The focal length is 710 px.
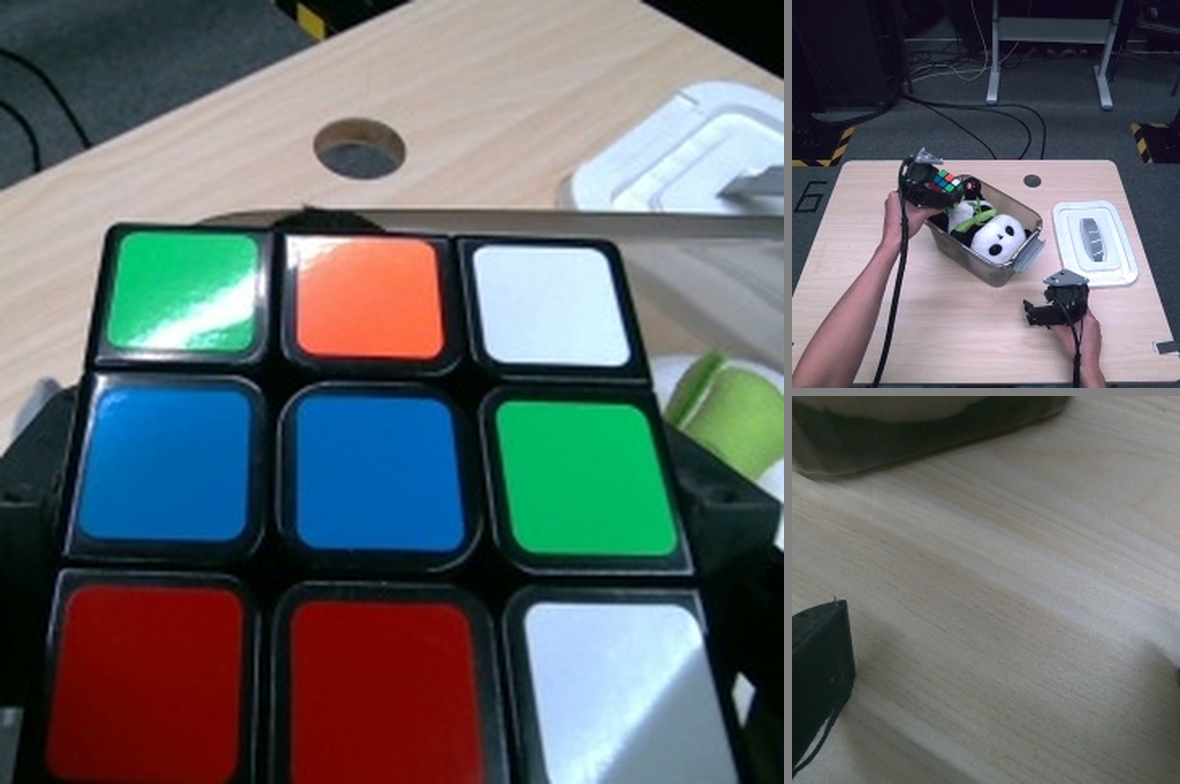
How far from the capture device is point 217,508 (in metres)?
0.069

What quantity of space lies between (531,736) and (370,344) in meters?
0.041

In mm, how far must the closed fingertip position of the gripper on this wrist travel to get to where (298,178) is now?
284

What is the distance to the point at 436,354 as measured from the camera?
3.18 inches

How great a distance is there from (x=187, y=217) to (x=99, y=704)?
31.5cm

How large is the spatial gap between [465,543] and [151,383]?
36 mm

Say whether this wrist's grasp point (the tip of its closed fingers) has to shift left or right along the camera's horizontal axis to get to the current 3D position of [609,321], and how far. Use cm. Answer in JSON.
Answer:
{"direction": "right", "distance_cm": 3.4}

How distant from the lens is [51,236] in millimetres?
321

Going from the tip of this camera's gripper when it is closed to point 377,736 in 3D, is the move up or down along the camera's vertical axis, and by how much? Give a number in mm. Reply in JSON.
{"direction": "down", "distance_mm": 22}

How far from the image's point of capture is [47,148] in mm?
1203

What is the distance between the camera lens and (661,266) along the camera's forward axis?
19.8cm

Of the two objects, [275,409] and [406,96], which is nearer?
[275,409]

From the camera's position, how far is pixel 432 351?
8.1 centimetres

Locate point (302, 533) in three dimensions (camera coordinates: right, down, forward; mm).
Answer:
(-9, 14, 69)

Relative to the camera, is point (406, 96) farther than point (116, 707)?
Yes

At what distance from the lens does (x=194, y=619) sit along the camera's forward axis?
6.3cm

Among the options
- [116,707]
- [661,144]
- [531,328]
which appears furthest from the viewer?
[661,144]

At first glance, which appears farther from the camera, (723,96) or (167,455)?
(723,96)

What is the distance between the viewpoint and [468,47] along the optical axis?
0.448 metres

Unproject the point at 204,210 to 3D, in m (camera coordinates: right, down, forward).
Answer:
(-0.095, -0.091, 0.345)

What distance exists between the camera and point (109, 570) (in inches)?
2.51

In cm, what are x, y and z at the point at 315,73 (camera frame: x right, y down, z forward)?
(-4.6, -18.8, 41.5)

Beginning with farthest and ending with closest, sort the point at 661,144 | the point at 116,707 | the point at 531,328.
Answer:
the point at 661,144 > the point at 531,328 > the point at 116,707

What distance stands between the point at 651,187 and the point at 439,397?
356 millimetres

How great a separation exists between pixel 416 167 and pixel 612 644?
0.346 m

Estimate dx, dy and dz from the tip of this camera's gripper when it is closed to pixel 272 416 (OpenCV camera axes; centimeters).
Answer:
(-0.3, -0.5, -3.9)
